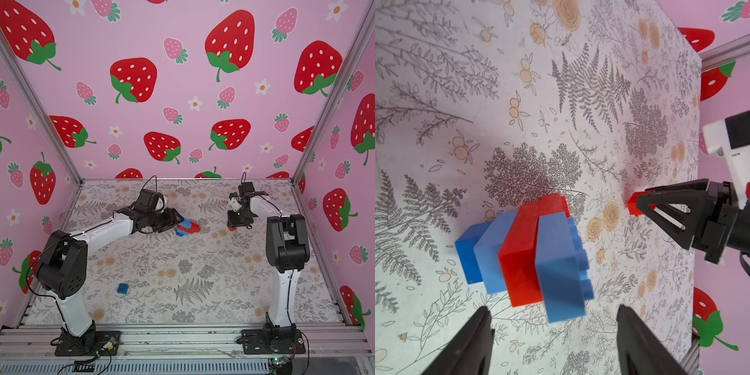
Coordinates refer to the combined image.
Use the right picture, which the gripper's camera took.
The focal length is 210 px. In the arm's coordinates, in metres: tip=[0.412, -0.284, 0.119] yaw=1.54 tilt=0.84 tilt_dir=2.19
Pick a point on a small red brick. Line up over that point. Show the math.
Small red brick: at (633, 205)
Spot straight below the gripper: (551, 309)
Error right in the picture: about 0.233 m
Error up in the picture: about 0.034 m
Picture right, in the arm's axes = (cos(yaw), sin(yaw)) = (cos(1.54), sin(1.54)) = (0.031, 1.000)
Picture up, in the arm's axes = (-sin(yaw), cos(yaw)) = (-1.000, 0.031)
Move = error right * picture right + error up * picture up = 0.233 * (0.031, 1.000) + 0.034 * (-1.000, 0.031) = (-0.027, 0.234) m
Target = tip + move = (0.412, -0.284) + (-0.027, 0.234) = (0.385, -0.050) m
Distance to move = sqrt((-0.027)^2 + 0.234^2) = 0.236 m
Lined up before the move (within 0.02 m)? 0.236 >= 0.02, so no
